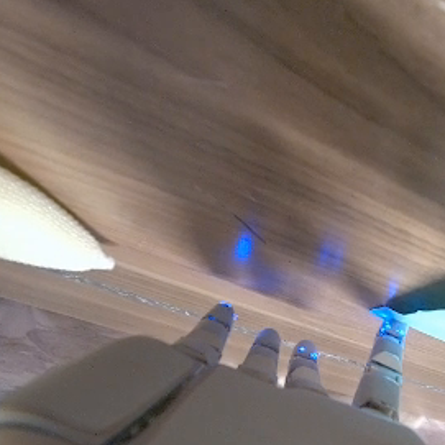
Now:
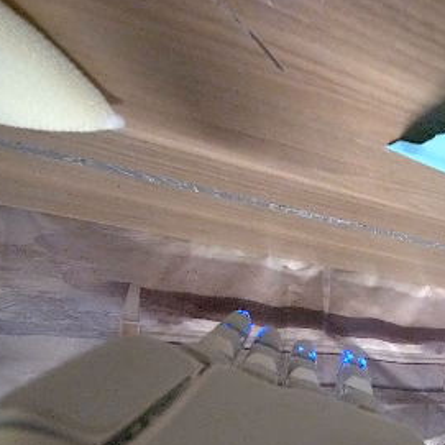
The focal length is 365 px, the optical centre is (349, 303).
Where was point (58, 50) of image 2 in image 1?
[57, 204]
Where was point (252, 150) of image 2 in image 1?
[240, 293]
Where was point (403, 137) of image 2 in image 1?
[387, 305]
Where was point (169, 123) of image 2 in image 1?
[161, 265]
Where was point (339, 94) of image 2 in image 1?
[321, 267]
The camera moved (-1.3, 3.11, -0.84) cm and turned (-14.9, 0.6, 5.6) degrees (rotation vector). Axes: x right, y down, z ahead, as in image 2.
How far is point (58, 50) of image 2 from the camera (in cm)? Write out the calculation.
In image 1: (57, 204)
Lens distortion: small, but non-square pixels can throw off triangulation
Depth by eye: about 15.3 cm
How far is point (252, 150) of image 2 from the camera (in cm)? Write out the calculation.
In image 1: (240, 293)
Lens distortion: small, but non-square pixels can throw off triangulation
Depth by eye: about 22.7 cm
